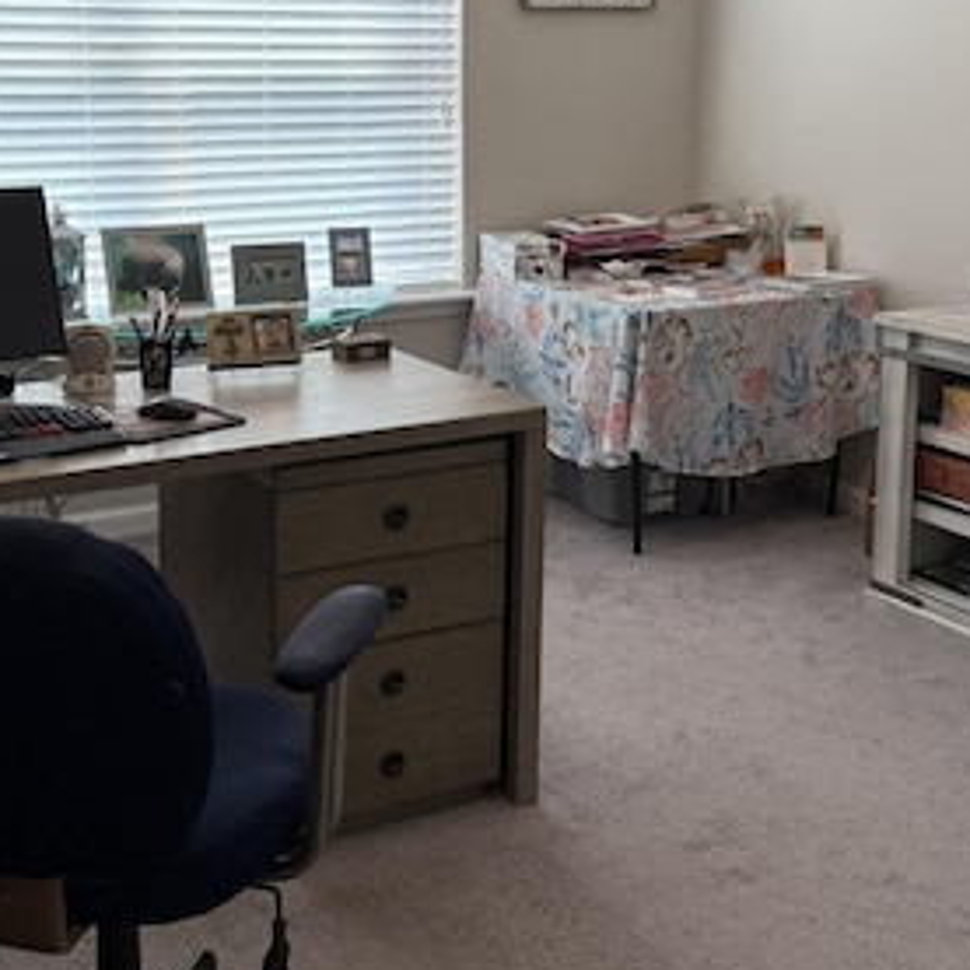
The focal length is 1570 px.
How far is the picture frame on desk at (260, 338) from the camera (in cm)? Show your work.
Edge pixels: (205, 342), (303, 337)
Real size: about 19.0 cm
Size in the image = sqrt((303 - 205)^2 + (342 - 337)^2) = 98 px
Depth = focal length * real size / size in the image = 1570 * 19.0 / 98 = 304.4 cm
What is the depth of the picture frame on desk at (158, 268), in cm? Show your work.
Edge pixels: (104, 268), (210, 268)
Real size: about 22.9 cm
Size in the image = 210 - 104 = 106 px
Depth = focal length * real size / size in the image = 1570 * 22.9 / 106 = 339.2 cm
